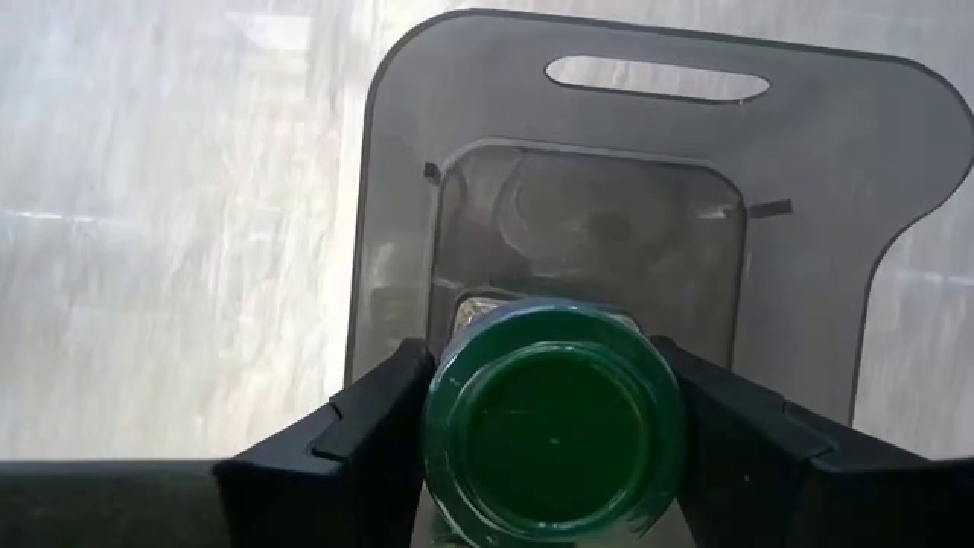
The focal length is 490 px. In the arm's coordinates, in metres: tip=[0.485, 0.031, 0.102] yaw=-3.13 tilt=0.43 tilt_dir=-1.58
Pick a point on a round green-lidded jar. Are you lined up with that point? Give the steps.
Round green-lidded jar: at (551, 442)
Where the gripper would land: (536, 364)
Offset right in the picture ≈ -0.001 m
Offset up in the picture ≈ -0.010 m
Picture right, in the arm's axes = (cos(yaw), sin(yaw)) = (cos(-3.13), sin(-3.13)) = (-1.000, -0.012)
Picture up, in the arm's axes = (-sin(yaw), cos(yaw)) = (0.012, -1.000)
Move = offset right × picture right + offset up × picture up = -0.001 × (-1.000, -0.012) + (-0.010) × (0.012, -1.000) = (0.001, 0.010) m
New position = tip + move = (0.485, 0.031) + (0.001, 0.010) = (0.486, 0.041) m
Length of the move = √(0.001² + 0.010²) = 0.010 m
Lined up (within 0.02 m)? 0.010 < 0.02, so yes
